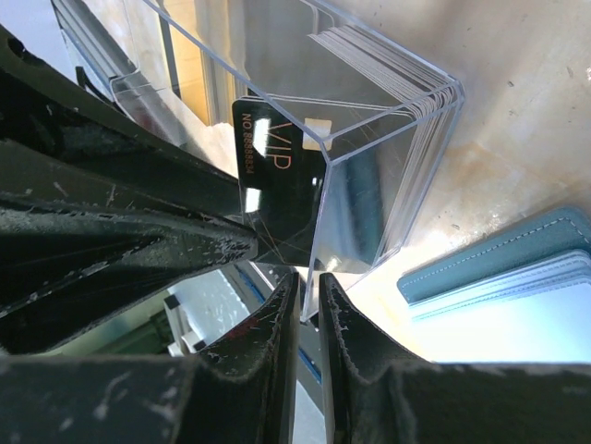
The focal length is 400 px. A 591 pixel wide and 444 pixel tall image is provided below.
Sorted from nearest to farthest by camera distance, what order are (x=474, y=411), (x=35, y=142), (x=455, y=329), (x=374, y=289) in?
1. (x=474, y=411)
2. (x=35, y=142)
3. (x=455, y=329)
4. (x=374, y=289)

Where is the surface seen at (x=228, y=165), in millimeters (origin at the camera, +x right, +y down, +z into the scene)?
(-53, -46, 326)

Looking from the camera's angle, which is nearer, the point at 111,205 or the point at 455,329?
the point at 111,205

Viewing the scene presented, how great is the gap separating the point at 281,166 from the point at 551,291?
9.5cm

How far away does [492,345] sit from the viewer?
0.15 meters

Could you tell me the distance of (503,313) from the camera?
0.14 m

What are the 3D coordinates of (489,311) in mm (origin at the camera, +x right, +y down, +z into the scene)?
(74, 34, 146)

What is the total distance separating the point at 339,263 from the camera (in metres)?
0.15

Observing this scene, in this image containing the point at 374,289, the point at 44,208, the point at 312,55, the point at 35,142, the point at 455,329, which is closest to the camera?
the point at 44,208

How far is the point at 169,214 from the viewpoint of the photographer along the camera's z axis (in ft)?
0.38

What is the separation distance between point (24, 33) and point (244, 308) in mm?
496

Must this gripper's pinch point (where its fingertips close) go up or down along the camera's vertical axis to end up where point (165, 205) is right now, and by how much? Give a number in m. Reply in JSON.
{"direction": "up", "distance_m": 0.026}

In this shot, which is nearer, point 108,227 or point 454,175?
point 108,227

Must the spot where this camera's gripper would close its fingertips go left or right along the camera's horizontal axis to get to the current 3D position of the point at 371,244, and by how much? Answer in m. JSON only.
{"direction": "right", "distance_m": 0.026}

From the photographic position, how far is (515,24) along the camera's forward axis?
108mm

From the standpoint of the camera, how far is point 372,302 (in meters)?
0.24

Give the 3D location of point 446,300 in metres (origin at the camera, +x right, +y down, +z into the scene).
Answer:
(0.065, 0.033, 0.167)

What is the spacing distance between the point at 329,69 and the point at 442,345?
0.13m

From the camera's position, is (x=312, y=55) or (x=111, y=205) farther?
(x=312, y=55)

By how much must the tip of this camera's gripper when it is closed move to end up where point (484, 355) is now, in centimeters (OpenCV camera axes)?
(7.3, 3.4, 1.1)

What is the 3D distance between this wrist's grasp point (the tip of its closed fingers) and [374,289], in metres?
0.09

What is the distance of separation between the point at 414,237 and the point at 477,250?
3.6 centimetres

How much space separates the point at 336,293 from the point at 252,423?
68 mm

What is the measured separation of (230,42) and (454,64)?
0.11 metres

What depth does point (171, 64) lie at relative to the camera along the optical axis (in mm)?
253

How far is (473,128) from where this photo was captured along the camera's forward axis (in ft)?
0.44

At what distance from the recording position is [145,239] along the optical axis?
0.12 metres
